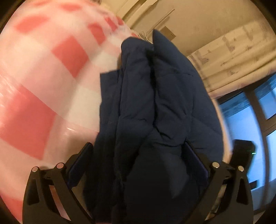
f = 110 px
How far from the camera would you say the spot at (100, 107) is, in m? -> 0.127 metres
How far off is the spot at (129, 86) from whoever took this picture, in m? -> 0.118 metres
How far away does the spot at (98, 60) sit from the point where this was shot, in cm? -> 14.7 centimetres
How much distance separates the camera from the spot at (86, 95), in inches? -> 4.5 inches
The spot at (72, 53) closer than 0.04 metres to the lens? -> no
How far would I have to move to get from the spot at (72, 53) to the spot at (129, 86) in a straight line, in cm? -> 8.2 centimetres
